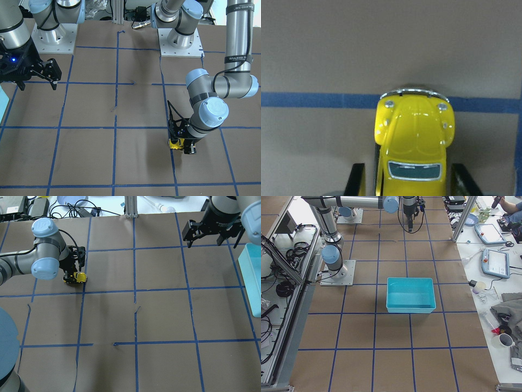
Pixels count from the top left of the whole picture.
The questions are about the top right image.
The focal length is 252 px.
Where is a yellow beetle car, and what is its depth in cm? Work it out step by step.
Position in the image: (413, 140)
Opposite edges: (378, 152), (446, 154)
Apparent size = √((446 − 378)² + (154 − 152)²) = 68 px
True size ≈ 3.8 cm
Depth = focal length × true size ÷ apparent size = 252 × 3.8 ÷ 68 = 14.1 cm
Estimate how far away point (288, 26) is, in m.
0.161
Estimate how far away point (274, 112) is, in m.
0.169
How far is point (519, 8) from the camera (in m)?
0.160
